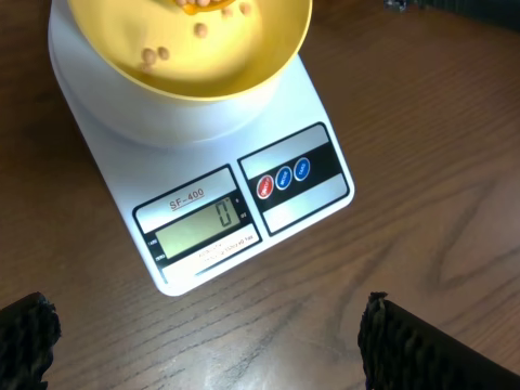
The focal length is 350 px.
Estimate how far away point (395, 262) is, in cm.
26.8
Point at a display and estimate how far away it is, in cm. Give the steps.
Location: (216, 218)
Edge pixels: (162, 245), (234, 209)
Span in the image = √((234 − 162)² + (245 − 209)²) = 80 px
Actual span ≈ 5.1 cm
Depth = focal length × actual span / span in the image = 350 × 5.1 / 80 = 22.3 cm
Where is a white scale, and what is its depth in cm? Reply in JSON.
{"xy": [225, 172], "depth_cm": 22.6}
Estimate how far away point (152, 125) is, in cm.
20.3
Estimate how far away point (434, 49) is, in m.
0.29
